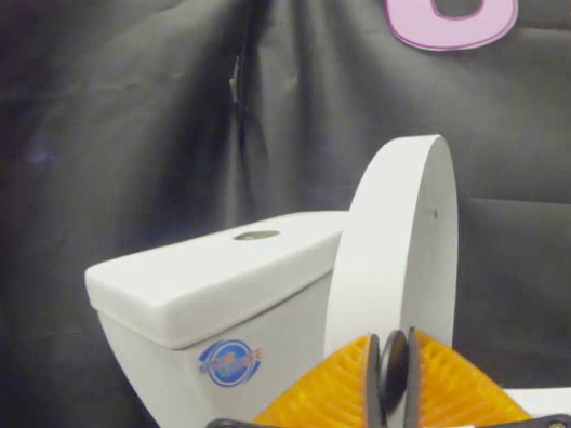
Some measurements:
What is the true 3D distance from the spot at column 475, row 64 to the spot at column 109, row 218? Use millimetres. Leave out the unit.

726

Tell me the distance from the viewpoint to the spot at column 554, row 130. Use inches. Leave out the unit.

19

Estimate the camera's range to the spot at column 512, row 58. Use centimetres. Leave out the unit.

51

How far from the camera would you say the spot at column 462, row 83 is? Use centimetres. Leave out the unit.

58

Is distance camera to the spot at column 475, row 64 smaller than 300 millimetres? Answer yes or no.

No.

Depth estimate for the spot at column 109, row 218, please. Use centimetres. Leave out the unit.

53

